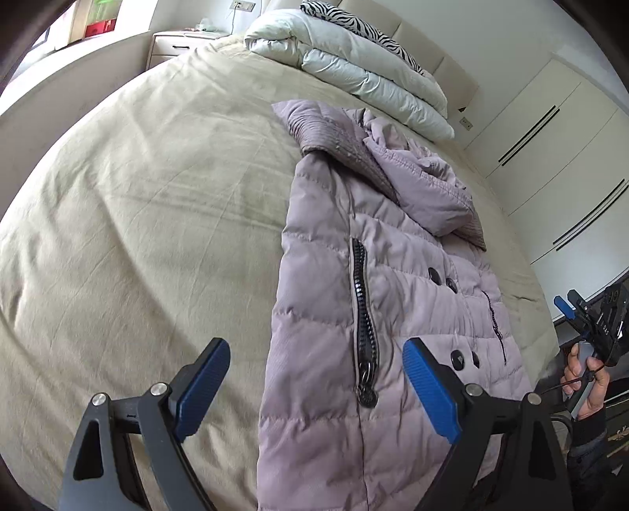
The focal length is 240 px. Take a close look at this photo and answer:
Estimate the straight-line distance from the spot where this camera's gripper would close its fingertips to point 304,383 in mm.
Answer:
36

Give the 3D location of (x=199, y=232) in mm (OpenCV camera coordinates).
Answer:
(-92, -32, 175)

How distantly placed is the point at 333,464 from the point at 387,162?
35.7 centimetres

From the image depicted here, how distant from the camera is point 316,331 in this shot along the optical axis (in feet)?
0.530

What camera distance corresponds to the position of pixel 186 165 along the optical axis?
0.668 feet

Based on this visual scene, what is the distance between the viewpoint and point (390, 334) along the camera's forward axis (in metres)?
0.199

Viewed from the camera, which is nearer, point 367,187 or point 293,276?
point 293,276

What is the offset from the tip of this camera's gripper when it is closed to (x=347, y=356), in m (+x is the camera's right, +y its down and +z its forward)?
(0.024, 0.026, 0.035)

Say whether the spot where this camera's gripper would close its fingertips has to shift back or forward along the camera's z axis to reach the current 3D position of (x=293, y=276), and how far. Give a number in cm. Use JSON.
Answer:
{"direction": "forward", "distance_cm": 4.1}

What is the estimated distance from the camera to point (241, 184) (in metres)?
0.220

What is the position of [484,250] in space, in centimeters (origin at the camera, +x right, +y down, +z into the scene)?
(38.4, -5.0, 44.4)

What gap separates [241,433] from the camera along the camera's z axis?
121mm

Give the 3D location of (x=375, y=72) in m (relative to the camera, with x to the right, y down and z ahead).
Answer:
(0.234, -0.768, 0.670)

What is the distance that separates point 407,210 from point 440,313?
16.4 cm

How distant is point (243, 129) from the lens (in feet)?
0.923

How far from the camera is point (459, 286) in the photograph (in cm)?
31.5

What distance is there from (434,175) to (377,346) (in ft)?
0.949

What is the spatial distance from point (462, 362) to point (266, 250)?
23.9 cm

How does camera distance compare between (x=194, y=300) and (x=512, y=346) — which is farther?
(x=512, y=346)

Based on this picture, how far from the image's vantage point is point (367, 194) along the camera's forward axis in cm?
29.5

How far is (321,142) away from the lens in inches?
10.29

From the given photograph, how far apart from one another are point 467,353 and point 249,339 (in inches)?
9.55

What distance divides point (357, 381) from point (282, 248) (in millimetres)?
124

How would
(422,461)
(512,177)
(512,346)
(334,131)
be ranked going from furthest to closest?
1. (512,177)
2. (512,346)
3. (334,131)
4. (422,461)

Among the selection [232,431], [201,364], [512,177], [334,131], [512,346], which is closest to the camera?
[201,364]

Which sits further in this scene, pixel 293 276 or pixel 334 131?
pixel 334 131

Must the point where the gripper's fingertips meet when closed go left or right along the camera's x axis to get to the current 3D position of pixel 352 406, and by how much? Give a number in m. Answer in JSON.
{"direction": "right", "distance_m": 0.026}
